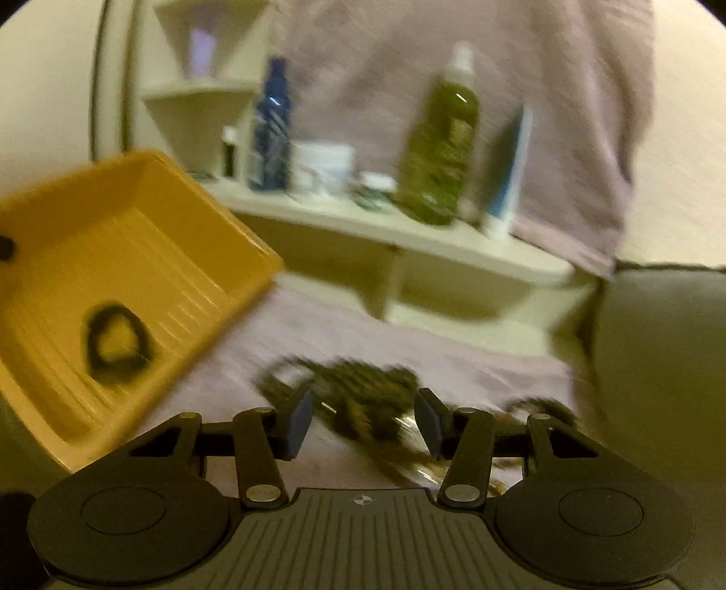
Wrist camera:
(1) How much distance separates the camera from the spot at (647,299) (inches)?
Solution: The camera is 8.6 in from the spot at (647,299).
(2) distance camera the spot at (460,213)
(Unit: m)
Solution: Approximately 0.321 m.
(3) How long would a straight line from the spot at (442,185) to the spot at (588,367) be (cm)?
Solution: About 23.7 cm.
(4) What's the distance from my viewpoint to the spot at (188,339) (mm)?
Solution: Around 214 mm.
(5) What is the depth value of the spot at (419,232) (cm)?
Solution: The spot at (419,232) sits about 28.3 cm away.
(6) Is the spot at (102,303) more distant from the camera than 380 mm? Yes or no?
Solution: No
